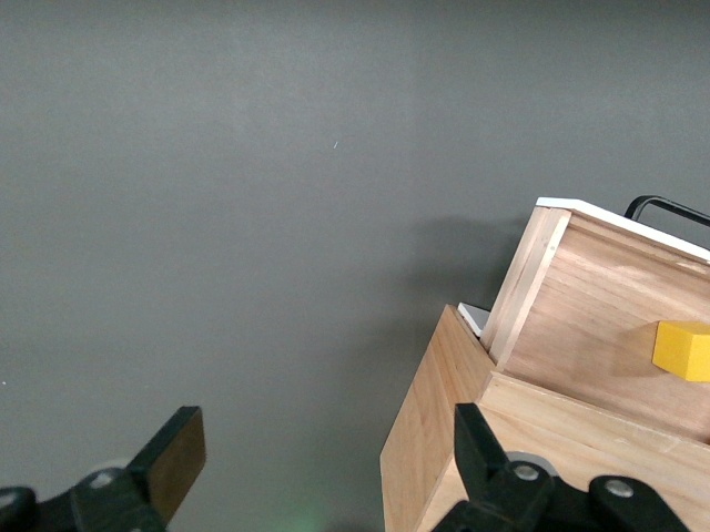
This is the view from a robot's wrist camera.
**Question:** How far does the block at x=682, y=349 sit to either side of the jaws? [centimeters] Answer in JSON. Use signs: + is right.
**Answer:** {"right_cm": 34.4}

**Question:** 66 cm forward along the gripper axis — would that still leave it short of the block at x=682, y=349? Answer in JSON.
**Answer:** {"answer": false}

